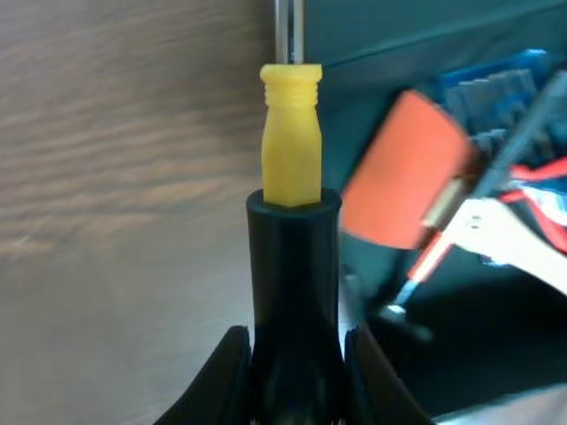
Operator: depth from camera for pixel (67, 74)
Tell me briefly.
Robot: I'd say 276 mm.
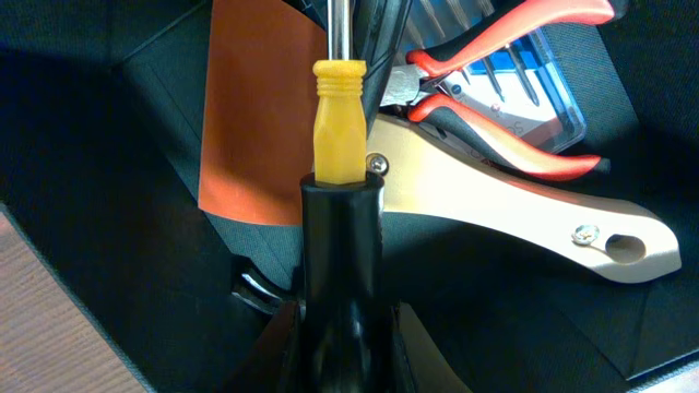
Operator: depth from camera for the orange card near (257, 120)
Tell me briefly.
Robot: I'd say 138 mm.
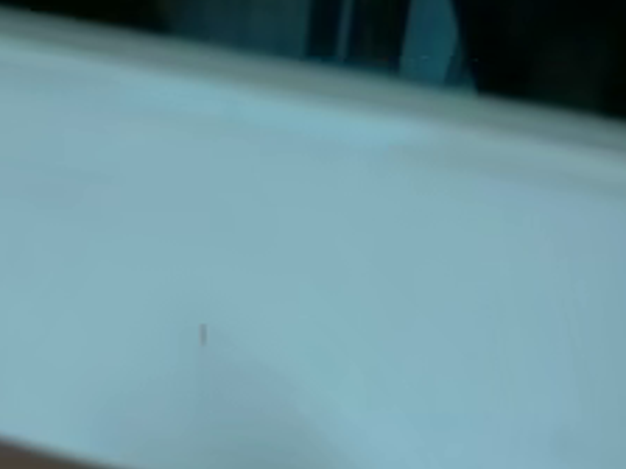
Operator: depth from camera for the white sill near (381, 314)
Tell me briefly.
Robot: I'd say 643 mm.
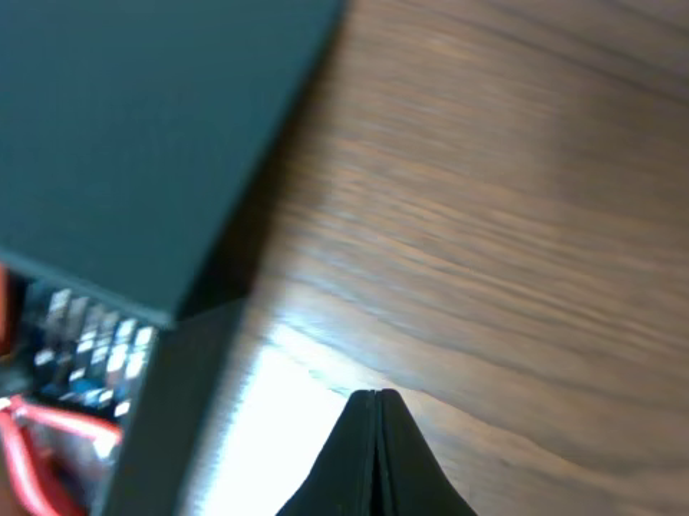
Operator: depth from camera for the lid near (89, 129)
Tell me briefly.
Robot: I'd say 192 mm.
